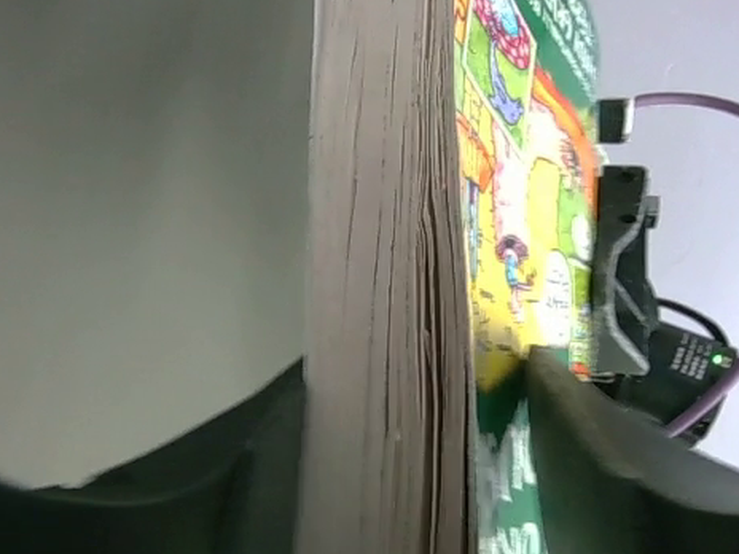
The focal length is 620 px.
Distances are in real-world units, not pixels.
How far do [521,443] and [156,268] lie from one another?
0.867ft

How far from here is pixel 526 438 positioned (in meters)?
0.140

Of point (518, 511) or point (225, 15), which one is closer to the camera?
point (518, 511)

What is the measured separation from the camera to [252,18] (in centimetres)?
35.3

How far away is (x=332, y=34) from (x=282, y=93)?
291mm

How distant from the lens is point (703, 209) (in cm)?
73.1

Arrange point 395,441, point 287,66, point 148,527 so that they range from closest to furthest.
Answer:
point 148,527, point 395,441, point 287,66

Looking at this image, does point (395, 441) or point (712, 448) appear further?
point (712, 448)

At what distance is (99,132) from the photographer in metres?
0.299

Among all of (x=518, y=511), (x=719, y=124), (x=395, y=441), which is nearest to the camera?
(x=395, y=441)

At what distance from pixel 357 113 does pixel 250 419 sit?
55mm

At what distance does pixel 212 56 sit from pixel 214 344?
17.6 cm

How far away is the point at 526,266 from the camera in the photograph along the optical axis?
15.2 cm

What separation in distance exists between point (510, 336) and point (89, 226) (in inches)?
9.48

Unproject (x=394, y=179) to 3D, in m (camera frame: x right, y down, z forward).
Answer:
(0.004, -0.017, 0.108)

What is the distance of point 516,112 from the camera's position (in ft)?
0.505

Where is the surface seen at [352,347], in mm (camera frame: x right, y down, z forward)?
(-3, 12, 104)

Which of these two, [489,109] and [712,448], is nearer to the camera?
[489,109]

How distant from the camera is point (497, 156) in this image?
0.141 metres

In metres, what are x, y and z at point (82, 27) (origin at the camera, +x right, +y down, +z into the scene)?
(-0.123, -0.107, 0.278)

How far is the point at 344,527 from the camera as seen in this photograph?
98 millimetres

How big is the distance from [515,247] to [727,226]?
700 millimetres

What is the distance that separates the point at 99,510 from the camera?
0.046 metres
